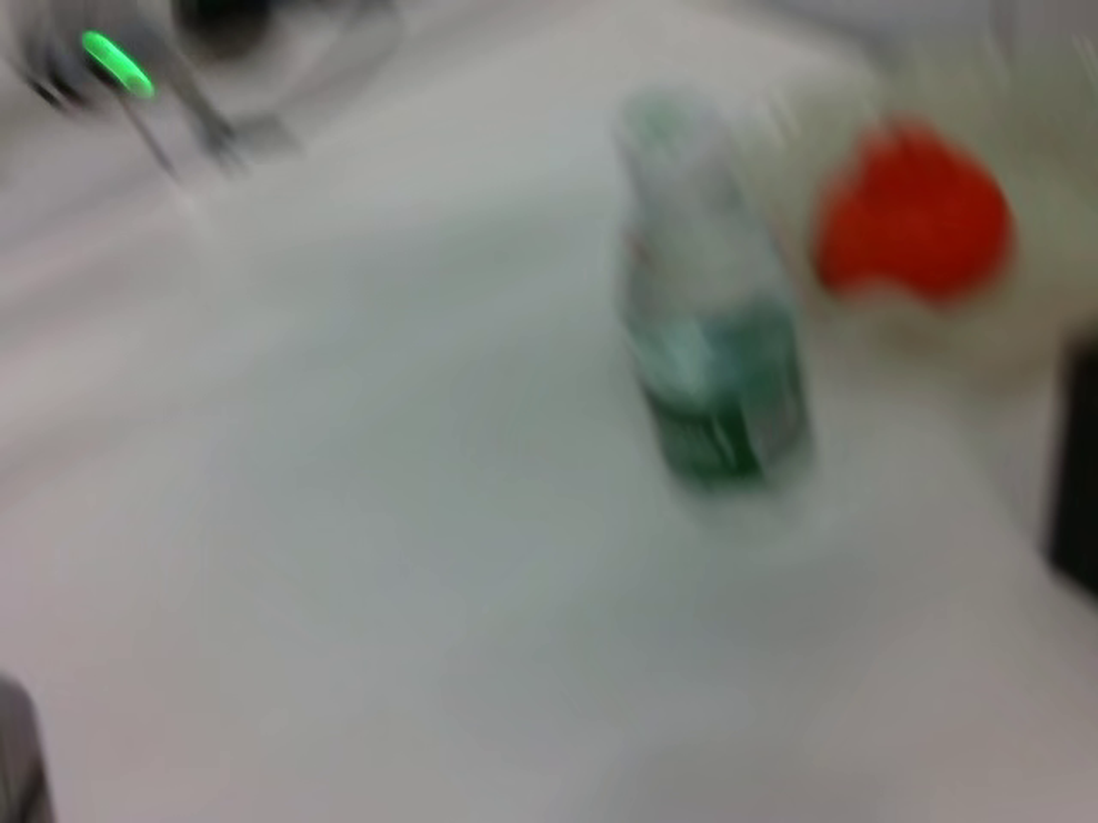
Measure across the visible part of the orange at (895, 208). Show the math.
True size ≈ 8.4 cm
Opposite edges: (821, 202), (1011, 219)
Apparent size = √((1011 − 821)² + (219 − 202)²) = 191 px
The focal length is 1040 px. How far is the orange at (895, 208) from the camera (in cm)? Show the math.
Depth = focal length × true size ÷ apparent size = 1040 × 8.4 ÷ 191 = 45.7 cm
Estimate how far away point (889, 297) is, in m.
0.47
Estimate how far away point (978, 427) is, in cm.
42.3
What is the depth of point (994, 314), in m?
0.46
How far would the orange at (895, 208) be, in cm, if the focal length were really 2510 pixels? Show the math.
Depth = focal length × true size ÷ apparent size = 2510 × 8.4 ÷ 191 = 110.4 cm
